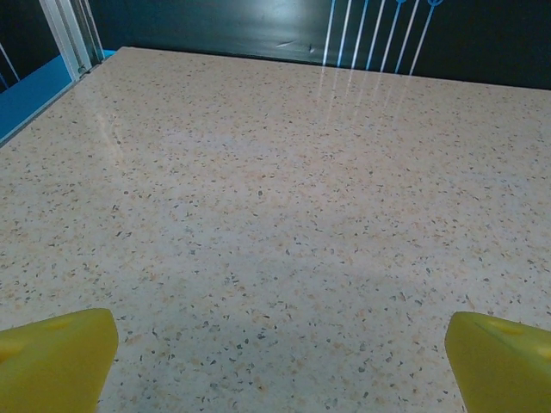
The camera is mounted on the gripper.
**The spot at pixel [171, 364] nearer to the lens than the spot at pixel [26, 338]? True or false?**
false

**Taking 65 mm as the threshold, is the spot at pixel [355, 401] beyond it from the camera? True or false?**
true

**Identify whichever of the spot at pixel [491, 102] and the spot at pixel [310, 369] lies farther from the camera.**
the spot at pixel [491, 102]

